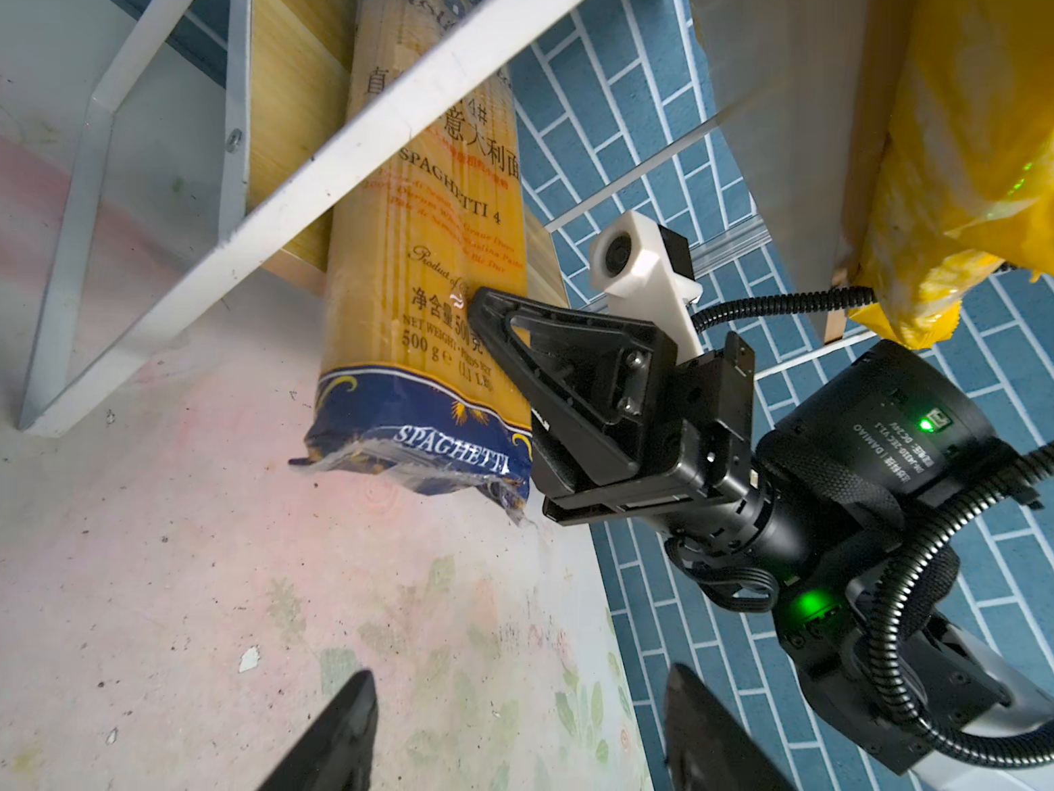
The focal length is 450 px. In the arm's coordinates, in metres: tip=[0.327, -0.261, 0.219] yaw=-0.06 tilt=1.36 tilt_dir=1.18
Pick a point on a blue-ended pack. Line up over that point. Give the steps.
Blue-ended pack: at (421, 274)
Where the gripper would land: (62, 767)
Gap right in the image ≈ -0.036 m (as if seen from straight overhead; perspective puts the point's pixel right of the landing spot)
Gap up in the image ≈ 0.104 m
Image right, in the arm's axes = (cos(yaw), sin(yaw)) = (cos(-0.06), sin(-0.06)) = (0.998, -0.060)
Image up, in the arm's axes = (-sin(yaw), cos(yaw)) = (0.060, 0.998)
Move = gap right × image right + gap up × image up = -0.036 × (0.998, -0.060) + 0.104 × (0.060, 0.998) = (-0.030, 0.106) m
New position = tip + move = (0.327, -0.261) + (-0.030, 0.106) = (0.297, -0.155) m
Length of the move = √((-0.030)² + 0.106²) = 0.110 m
Lined up already (within 0.02 m)? 0.110 ≥ 0.02, so no
